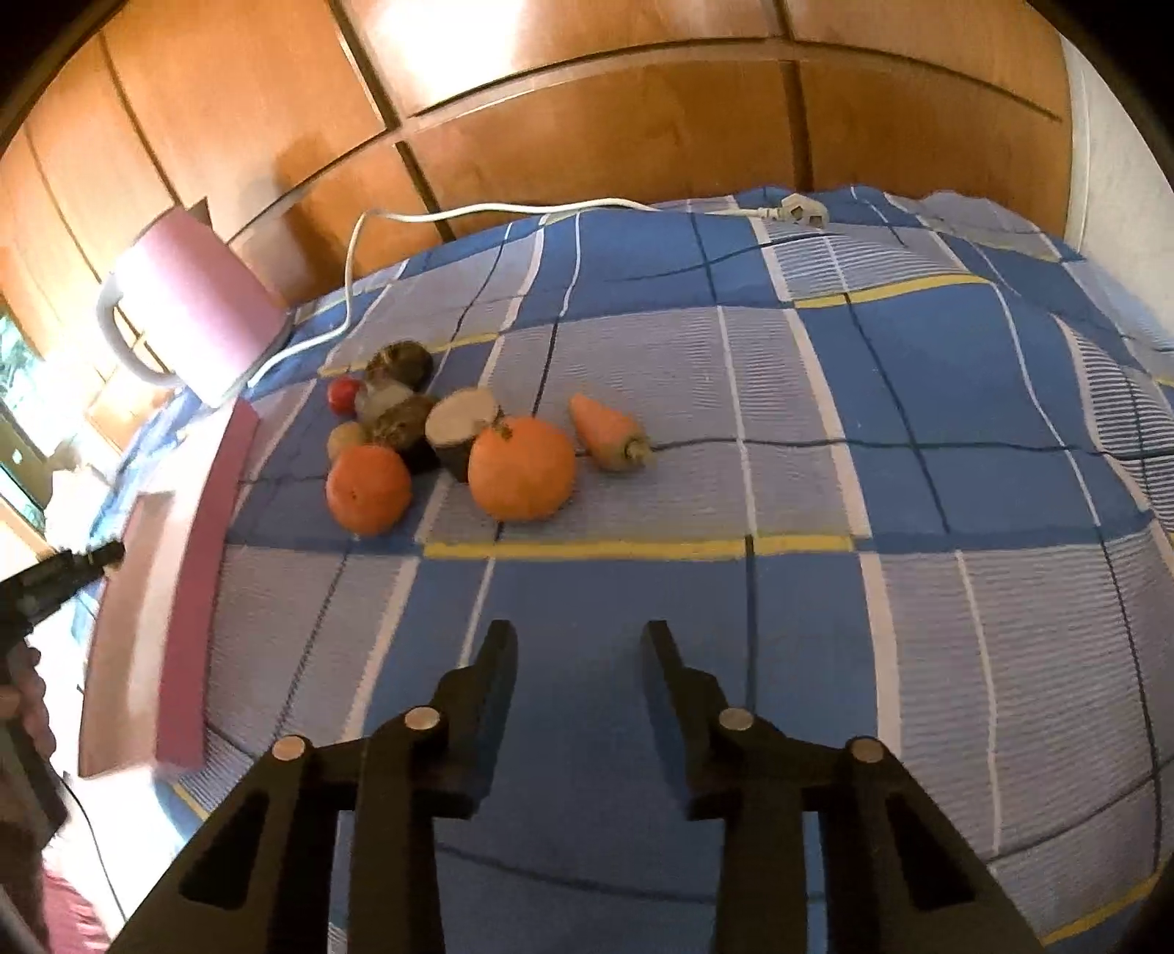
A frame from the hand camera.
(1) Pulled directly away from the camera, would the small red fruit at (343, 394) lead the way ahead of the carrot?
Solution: yes
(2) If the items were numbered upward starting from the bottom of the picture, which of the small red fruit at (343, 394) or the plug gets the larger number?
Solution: the plug
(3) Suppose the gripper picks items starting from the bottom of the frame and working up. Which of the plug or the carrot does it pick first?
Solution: the carrot
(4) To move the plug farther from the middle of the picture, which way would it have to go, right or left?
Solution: right
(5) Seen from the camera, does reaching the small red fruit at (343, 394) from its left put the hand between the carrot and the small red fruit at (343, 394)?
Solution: no
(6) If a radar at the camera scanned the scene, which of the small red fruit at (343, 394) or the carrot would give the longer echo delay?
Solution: the small red fruit
